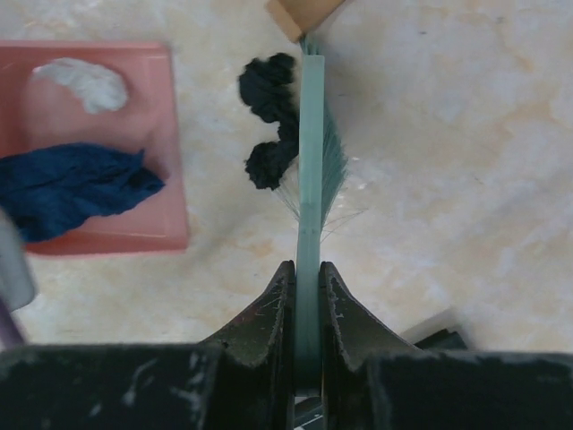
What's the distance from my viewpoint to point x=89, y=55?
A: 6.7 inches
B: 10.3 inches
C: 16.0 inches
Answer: B
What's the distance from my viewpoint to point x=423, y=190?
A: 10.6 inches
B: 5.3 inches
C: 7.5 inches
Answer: A
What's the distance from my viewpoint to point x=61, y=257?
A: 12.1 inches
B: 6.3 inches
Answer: A
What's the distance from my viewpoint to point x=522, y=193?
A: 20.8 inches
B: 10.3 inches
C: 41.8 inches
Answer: B
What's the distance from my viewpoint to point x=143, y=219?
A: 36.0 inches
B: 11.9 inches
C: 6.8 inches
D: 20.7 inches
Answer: B
